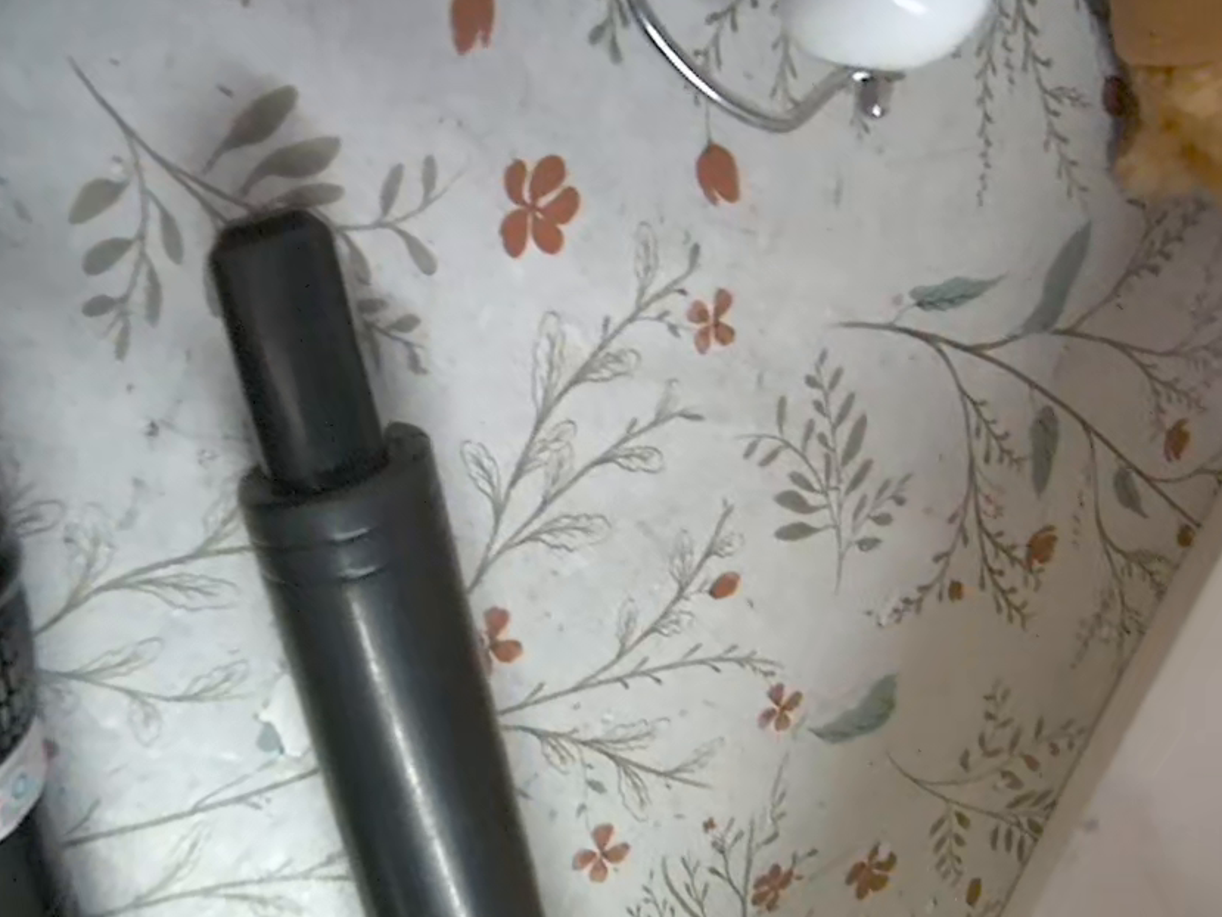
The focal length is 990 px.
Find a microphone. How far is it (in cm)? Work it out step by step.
Position in the image: (419, 780)
Endpoints: (337, 823), (510, 778)
Span in the image = √((510 − 337)² + (823 − 778)²) = 179 px
Actual span ≈ 3.0 cm
Distance from the camera = focal length × actual span / span in the image = 990 × 3.0 / 179 = 16.6 cm
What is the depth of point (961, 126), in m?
0.208
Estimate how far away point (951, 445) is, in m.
0.234
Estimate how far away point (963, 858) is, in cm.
28.0
